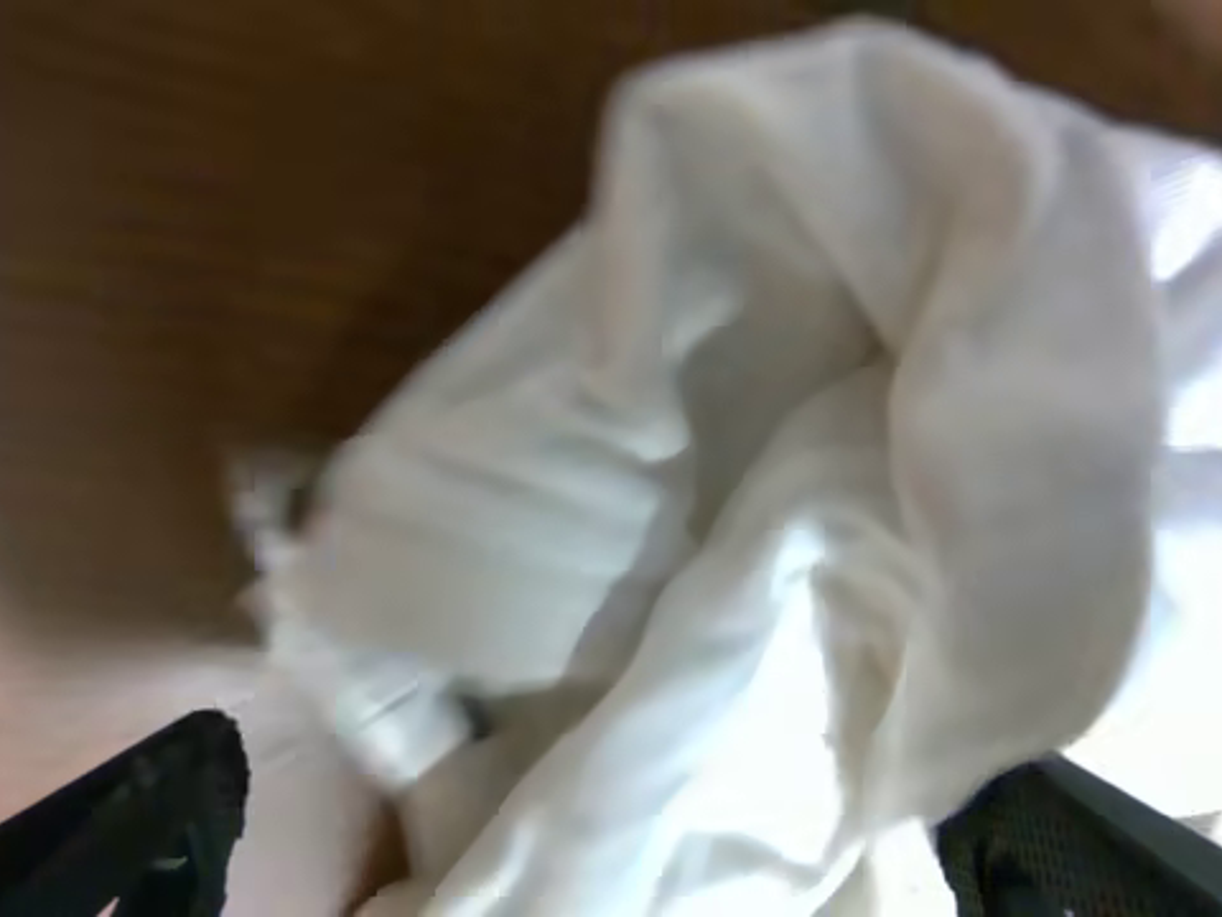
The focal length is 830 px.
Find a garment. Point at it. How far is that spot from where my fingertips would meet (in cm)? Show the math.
Where the fingertips would meet: at (579, 752), depth ≈ 9.5 cm
Garment: at (940, 345), depth ≈ 7.8 cm
Ahead = object depth − fingertip depth = 7.8 − 9.5 = -1.7 cm
Right of the fingertips ≈ 3.4 cm
Down from the fingertips ≈ -4.5 cm
Total distance = √(ahead² + right² + down²) = √((-1.7)² + 3.4² + (-4.5)²) = 5.9 cm
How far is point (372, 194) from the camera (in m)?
0.091
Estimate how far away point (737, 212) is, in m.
0.082
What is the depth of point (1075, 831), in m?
0.068
